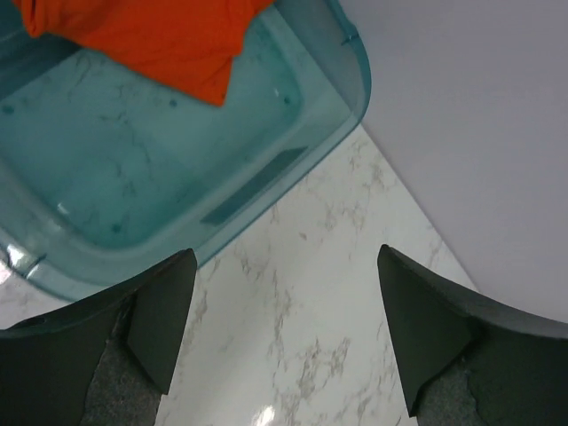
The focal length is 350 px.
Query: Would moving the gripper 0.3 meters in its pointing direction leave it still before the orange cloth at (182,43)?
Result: no
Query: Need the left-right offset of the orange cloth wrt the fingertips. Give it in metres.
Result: left: 0.100 meters
